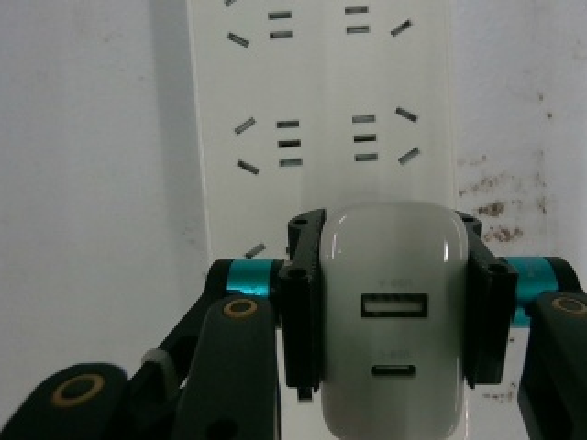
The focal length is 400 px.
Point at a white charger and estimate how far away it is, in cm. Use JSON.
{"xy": [395, 244], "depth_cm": 8.0}
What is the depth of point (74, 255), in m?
0.163
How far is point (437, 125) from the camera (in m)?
0.132
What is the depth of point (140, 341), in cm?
16.5
